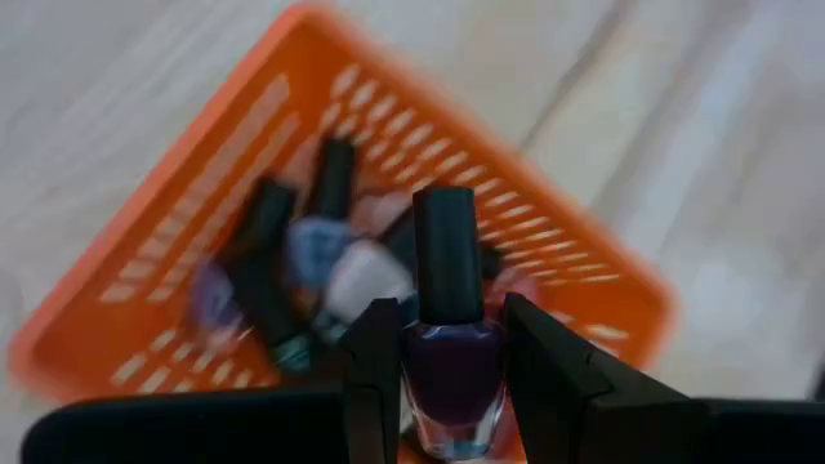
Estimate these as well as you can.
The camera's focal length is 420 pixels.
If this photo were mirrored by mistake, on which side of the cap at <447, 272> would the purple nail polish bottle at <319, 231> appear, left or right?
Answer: Right.
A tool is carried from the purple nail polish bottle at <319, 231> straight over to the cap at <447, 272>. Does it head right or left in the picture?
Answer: Right.
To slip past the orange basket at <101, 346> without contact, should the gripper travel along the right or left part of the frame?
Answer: Right.
